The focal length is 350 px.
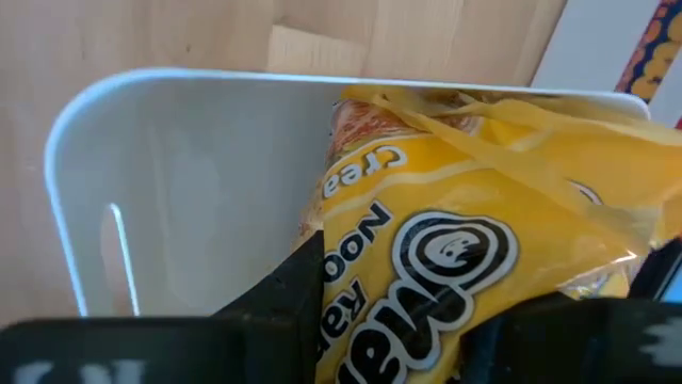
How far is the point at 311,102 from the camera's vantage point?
0.170m

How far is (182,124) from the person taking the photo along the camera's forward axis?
156mm

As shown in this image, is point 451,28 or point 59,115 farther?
point 451,28

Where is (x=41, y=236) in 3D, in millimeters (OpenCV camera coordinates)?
(-128, 19, 147)

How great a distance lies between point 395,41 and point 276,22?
5.8 centimetres

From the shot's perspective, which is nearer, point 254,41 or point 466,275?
point 466,275

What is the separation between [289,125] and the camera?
171 mm

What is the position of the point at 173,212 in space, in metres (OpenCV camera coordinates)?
(-0.082, 0.010, 0.170)

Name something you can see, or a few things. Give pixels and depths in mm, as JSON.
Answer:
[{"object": "white foam tray", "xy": [160, 192], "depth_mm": 164}]

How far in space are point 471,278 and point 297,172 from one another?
13.0 cm

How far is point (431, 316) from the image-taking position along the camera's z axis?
6.4 centimetres

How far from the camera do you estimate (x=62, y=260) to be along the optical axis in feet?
0.510

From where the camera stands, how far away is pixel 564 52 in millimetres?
205

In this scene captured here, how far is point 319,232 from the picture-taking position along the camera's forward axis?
0.332 ft

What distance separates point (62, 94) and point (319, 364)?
138 millimetres

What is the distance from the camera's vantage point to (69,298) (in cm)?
16.3

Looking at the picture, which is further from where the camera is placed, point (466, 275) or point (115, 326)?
point (466, 275)

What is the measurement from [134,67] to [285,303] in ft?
0.402
